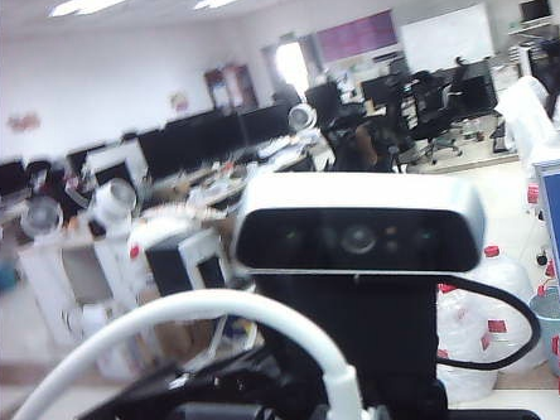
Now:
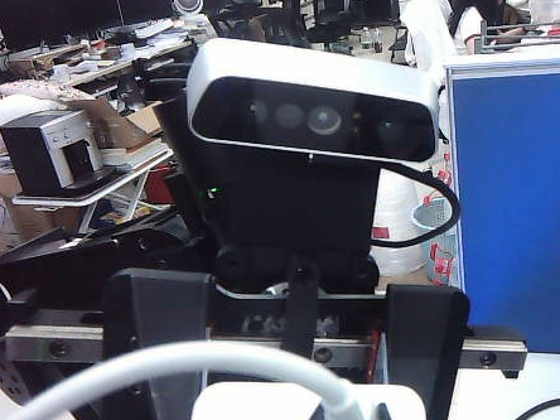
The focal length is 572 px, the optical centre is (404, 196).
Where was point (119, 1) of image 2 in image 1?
[244, 127]
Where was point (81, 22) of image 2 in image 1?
[212, 148]
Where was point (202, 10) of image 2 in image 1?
[316, 125]
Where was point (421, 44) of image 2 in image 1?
[520, 131]
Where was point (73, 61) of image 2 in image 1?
[207, 183]
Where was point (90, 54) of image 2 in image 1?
[220, 176]
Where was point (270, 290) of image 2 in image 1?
out of view
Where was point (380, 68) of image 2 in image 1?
moved
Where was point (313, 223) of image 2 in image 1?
moved
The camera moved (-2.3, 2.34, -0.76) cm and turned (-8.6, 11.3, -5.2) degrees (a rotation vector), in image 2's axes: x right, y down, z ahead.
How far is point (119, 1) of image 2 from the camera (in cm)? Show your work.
In image 1: (244, 127)
Lens distortion: small
With the camera's turn undone = (244, 127) rotated by (8.6, -11.3, 5.2) degrees = (118, 6)
Shift in y = 6 − 1 = 5 px, too small to triangulate
Estimated depth ≈ 327.7 cm
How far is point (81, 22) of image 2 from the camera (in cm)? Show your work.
In image 1: (212, 148)
Lens distortion: small
With the camera's turn undone = (212, 148) rotated by (8.6, -11.3, 5.2) degrees = (78, 26)
Shift in y = 26 − 22 = 4 px, too small to triangulate
Estimated depth ≈ 314.8 cm
